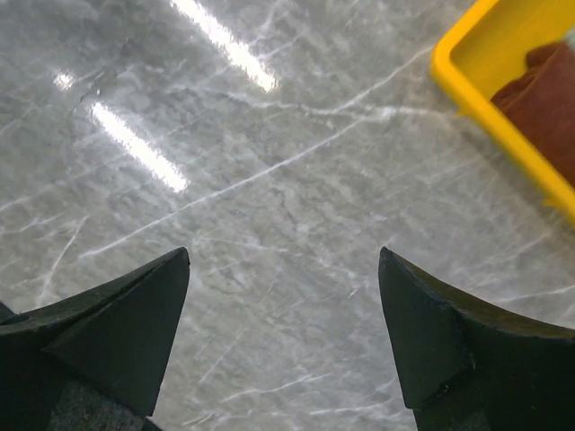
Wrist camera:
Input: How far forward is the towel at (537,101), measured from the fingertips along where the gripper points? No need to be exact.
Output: about 17 centimeters
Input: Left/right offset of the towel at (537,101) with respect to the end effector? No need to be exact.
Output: right: 20 centimeters
